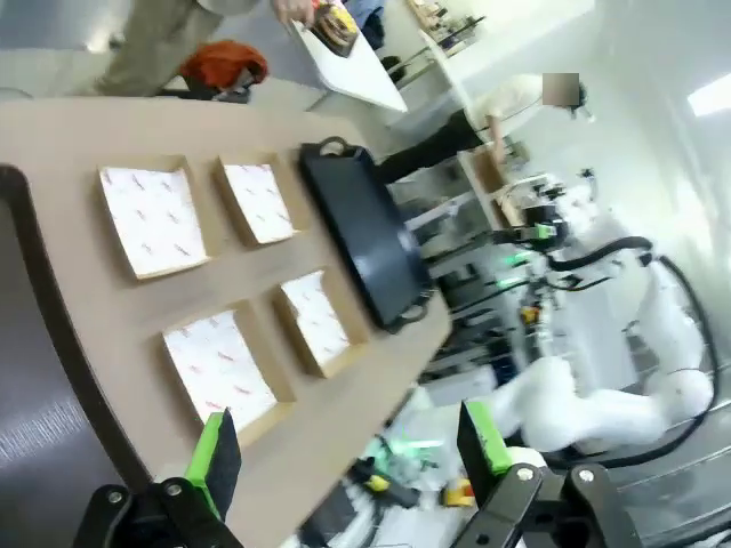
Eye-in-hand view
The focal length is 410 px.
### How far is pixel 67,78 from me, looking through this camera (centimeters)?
Roughly 105.7cm.

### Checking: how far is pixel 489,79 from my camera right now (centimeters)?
That's 356.2cm.

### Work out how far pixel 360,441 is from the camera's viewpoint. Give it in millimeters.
Close to 586mm.

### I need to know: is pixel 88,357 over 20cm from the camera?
Yes

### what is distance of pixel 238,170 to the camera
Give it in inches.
It's roughly 23.1in from the lens.

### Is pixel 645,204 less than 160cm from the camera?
No

